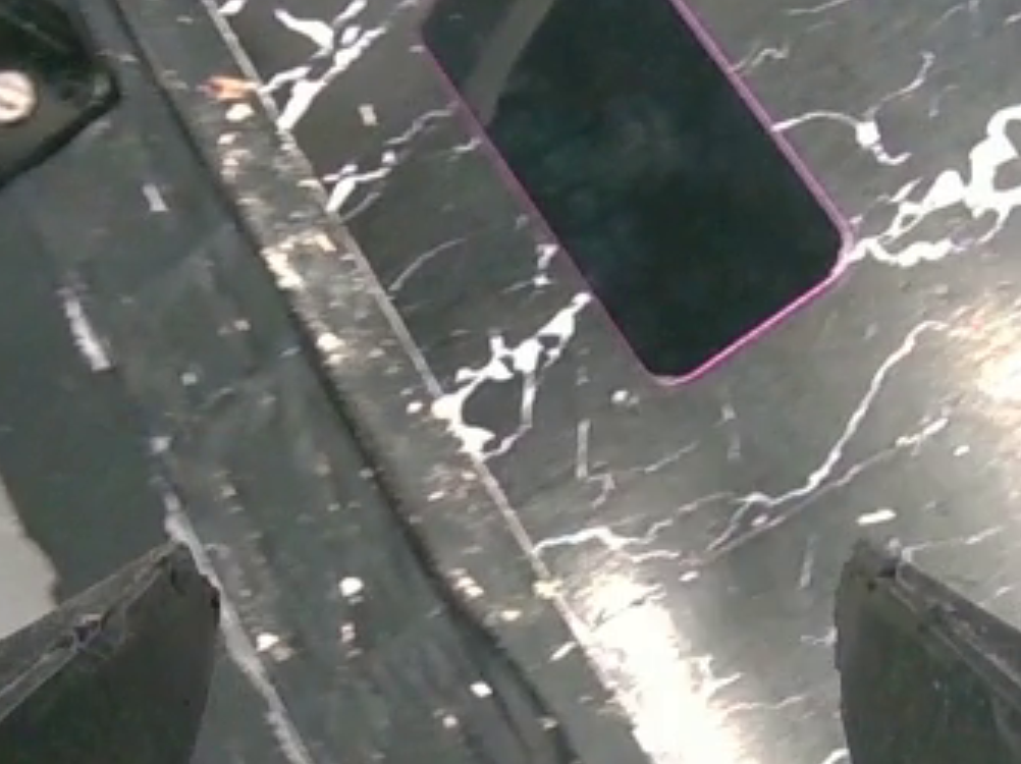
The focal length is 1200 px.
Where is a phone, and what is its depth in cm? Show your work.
Location: (634, 129)
Edge pixels: (531, 202), (727, 66)
Size in pixels = sqrt((727 - 531)^2 + (202 - 66)^2) = 239 px
Actual size ≈ 7.1 cm
Depth = focal length * actual size / size in pixels = 1200 * 7.1 / 239 = 35.6 cm
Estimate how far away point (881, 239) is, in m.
0.338
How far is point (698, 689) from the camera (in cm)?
34.1
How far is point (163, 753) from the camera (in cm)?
12.9
